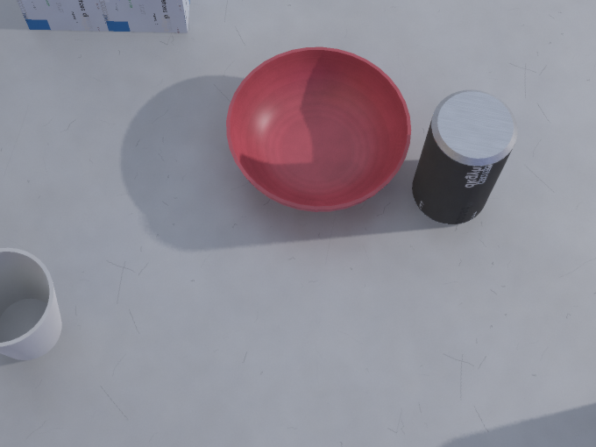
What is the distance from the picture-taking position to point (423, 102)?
0.848 m

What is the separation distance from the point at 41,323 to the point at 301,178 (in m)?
0.258

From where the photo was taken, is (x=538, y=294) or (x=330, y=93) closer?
(x=538, y=294)

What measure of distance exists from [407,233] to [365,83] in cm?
13.9

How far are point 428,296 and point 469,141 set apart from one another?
148mm

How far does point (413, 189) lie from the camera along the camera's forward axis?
2.631 feet

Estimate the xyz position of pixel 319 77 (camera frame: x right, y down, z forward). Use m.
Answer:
(0.019, -0.131, 0.830)

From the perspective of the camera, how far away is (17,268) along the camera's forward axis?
0.720m

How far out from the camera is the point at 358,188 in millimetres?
798

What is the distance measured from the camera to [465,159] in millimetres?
690

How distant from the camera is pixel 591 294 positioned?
2.552ft

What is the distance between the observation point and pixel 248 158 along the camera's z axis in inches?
31.43

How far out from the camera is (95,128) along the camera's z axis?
2.727 feet

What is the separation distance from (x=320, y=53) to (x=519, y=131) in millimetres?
194

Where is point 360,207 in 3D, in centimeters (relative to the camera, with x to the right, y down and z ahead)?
(5.5, -1.4, 80.5)

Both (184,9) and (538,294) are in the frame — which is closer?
(538,294)
